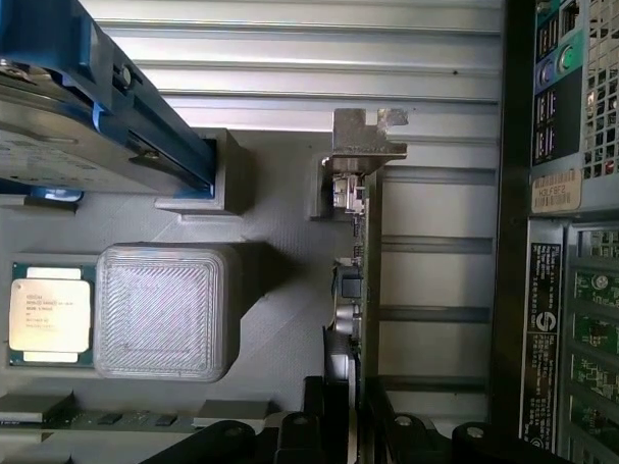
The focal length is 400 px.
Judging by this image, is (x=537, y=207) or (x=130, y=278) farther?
(x=537, y=207)

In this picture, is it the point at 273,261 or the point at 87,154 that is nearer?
the point at 87,154

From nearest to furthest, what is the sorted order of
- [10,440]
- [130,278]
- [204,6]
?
[130,278] < [10,440] < [204,6]

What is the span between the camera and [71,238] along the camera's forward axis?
0.224 meters

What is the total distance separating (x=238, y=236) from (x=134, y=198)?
0.204ft

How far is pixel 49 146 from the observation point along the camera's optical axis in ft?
0.399

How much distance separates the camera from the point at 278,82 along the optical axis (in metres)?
0.232

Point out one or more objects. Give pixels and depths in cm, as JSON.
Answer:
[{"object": "hard drive", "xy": [37, 139], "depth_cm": 11.4}]

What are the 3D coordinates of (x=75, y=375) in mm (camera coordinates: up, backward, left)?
(-77, -211, 124)

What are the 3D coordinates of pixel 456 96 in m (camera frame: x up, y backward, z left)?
(0.078, -0.231, -0.085)

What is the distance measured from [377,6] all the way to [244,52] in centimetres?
8.2

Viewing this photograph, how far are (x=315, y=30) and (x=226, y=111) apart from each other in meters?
0.070

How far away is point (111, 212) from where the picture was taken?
0.736ft

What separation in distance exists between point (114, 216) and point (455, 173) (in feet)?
0.638

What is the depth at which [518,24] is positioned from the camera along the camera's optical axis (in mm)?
210

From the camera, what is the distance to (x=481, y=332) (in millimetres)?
227

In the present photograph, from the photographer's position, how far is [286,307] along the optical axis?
0.223m

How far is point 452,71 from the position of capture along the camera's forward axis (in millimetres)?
231
